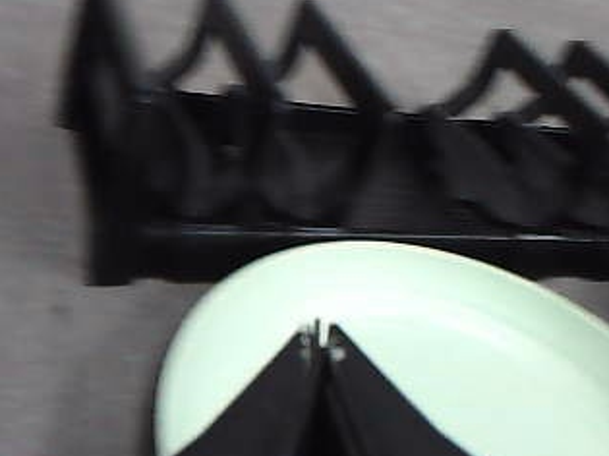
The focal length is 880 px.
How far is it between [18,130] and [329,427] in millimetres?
300

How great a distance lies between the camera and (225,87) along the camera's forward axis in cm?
40.6

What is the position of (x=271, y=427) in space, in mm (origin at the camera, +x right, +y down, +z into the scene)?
(-4, 22, 98)

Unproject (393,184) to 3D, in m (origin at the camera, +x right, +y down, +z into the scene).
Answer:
(0.043, -0.021, 0.423)

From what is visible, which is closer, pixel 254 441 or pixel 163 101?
pixel 254 441

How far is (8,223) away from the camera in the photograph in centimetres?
32.6

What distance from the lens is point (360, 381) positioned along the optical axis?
110mm

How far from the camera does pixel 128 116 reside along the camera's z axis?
0.925 feet

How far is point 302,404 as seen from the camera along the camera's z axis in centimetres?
10.6

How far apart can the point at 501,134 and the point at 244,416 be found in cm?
38.5

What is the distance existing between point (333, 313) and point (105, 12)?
0.141m

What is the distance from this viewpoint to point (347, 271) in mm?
334

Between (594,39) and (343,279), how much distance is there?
0.484m

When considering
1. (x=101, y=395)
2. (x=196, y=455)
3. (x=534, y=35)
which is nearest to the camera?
(x=196, y=455)

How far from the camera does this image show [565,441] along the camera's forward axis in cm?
32.1

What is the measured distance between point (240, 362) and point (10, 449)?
0.240 ft

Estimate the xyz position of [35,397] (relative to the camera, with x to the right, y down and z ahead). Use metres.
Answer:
(-0.080, 0.051, 0.269)

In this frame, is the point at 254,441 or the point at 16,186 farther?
the point at 16,186

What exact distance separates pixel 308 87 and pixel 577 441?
0.764 feet

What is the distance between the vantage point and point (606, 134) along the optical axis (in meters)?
0.377

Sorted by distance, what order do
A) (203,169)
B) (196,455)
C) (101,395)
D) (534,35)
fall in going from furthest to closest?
(534,35), (203,169), (101,395), (196,455)

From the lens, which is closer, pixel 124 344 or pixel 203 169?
pixel 124 344

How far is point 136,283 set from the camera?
12.67 inches
